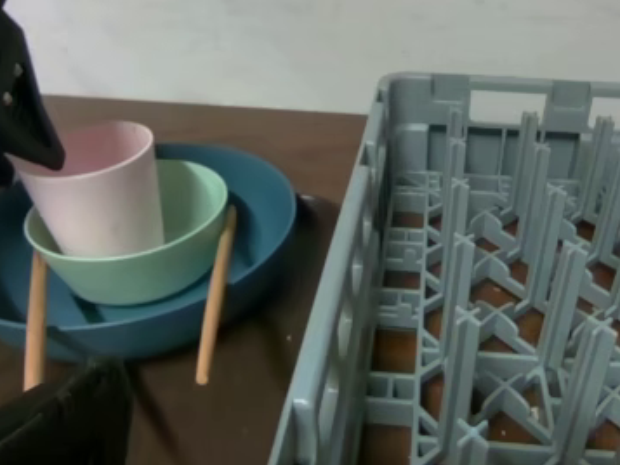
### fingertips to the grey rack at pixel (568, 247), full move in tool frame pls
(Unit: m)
Right: 0.081 m, down: 0.063 m, forward: 0.161 m

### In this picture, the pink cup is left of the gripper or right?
Left

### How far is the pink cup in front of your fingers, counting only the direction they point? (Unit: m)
0.203 m

